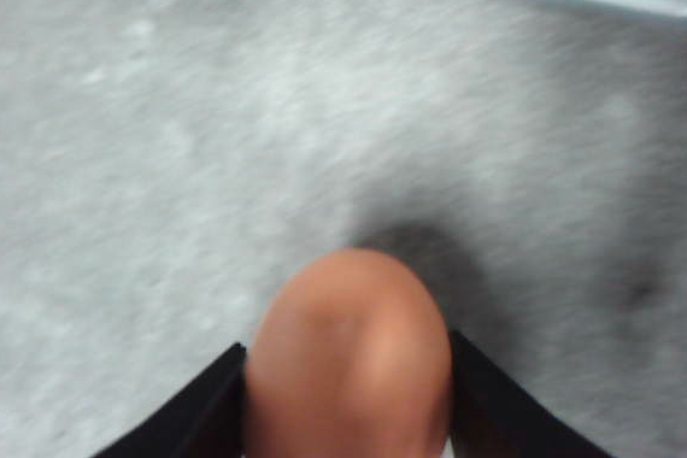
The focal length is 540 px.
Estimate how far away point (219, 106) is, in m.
0.149
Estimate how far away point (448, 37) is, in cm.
13.5
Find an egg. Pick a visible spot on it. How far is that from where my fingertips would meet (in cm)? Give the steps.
Where the fingertips would meet: pixel (347, 355), depth ≈ 12.3 cm
Egg: pixel (348, 407), depth ≈ 9.3 cm
Forward = object depth - fingertip depth = 9.3 - 12.3 = -3.0 cm
Right of the fingertips ≈ 0.0 cm
Down from the fingertips ≈ 0.2 cm
Straight-line distance = sqrt(forward^2 + right^2 + down^2) = sqrt((-3.0)^2 + 0.0^2 + 0.2^2) = 3.0 cm
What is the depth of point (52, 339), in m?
0.156
